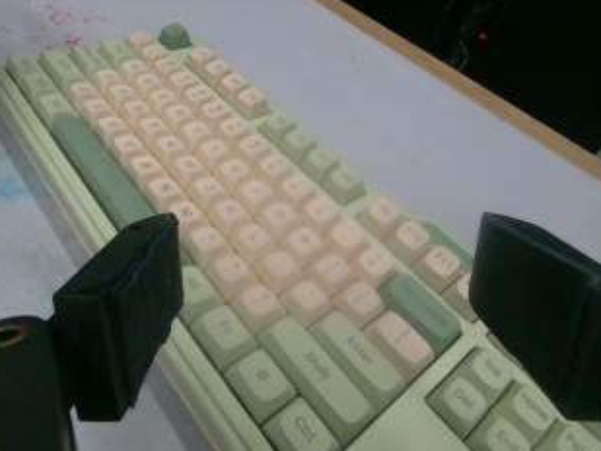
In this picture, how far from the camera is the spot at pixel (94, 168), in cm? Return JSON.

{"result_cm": 20.4}

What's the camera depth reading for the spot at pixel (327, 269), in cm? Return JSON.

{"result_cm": 19.0}

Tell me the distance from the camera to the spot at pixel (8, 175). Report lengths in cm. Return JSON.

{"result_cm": 22.4}

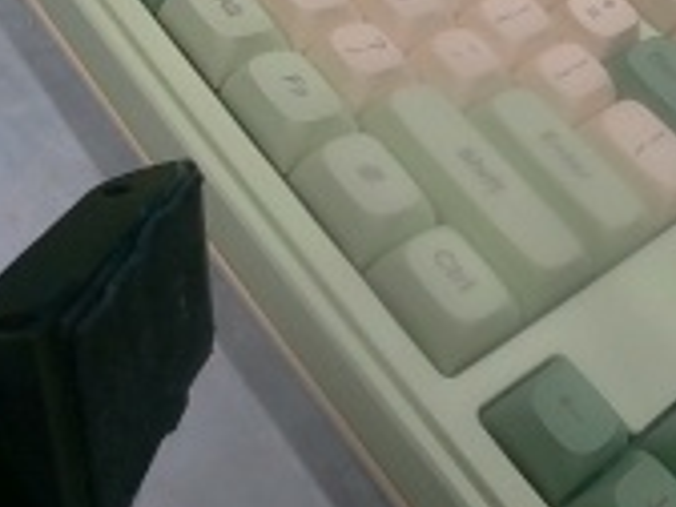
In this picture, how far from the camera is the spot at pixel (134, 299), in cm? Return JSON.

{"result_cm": 7.9}

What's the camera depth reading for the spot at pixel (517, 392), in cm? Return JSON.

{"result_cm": 14.0}

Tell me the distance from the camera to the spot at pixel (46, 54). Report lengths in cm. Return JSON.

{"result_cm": 19.3}

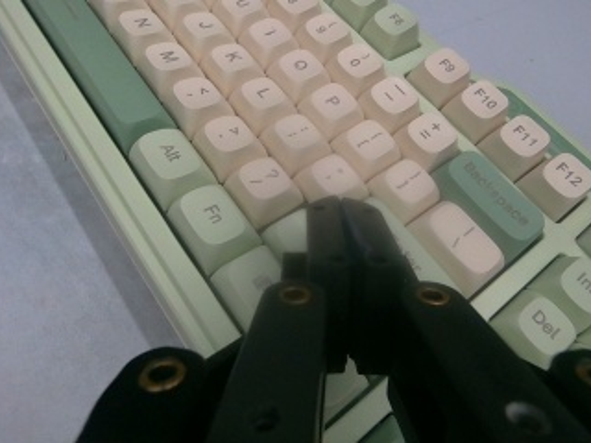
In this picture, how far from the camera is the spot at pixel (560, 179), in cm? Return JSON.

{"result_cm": 12.6}

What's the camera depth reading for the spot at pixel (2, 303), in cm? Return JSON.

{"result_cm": 11.5}

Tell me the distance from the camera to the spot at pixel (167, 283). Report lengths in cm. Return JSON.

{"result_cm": 10.7}

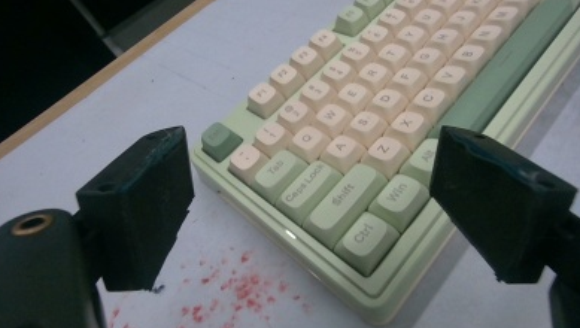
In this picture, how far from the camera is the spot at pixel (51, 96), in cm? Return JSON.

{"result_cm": 147.0}

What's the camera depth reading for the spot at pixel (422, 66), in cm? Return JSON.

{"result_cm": 17.7}

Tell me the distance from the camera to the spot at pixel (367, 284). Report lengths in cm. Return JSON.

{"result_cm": 12.4}

